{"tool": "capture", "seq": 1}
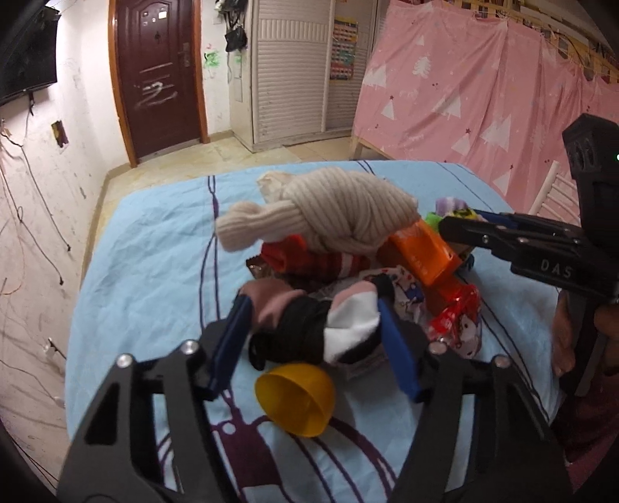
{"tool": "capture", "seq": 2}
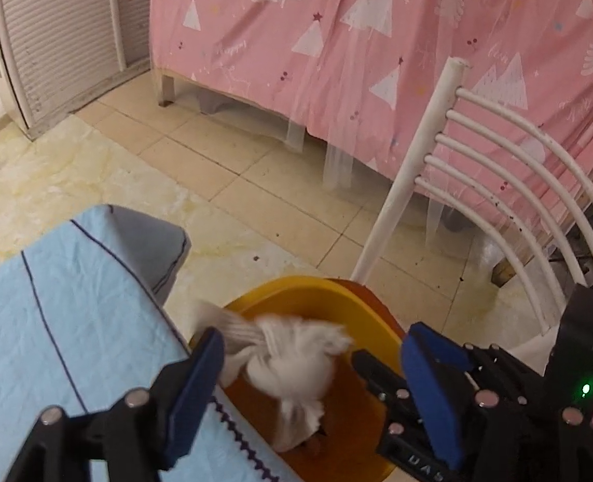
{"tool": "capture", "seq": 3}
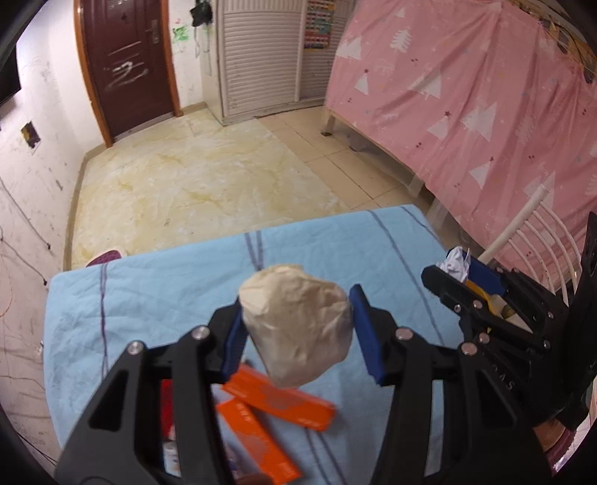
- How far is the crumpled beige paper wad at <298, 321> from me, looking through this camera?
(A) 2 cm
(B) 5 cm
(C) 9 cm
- C
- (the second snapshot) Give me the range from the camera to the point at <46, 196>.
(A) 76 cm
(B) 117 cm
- B
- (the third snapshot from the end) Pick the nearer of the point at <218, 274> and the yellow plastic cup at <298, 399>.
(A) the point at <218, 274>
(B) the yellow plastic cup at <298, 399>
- B
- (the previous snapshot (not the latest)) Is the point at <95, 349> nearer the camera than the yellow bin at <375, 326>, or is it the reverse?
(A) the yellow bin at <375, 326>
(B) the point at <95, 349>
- B
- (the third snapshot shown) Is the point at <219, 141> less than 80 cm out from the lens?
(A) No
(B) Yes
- A
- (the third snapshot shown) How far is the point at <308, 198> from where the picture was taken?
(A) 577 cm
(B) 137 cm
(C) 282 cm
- B
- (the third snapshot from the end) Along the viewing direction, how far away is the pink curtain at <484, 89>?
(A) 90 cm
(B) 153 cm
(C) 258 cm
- A
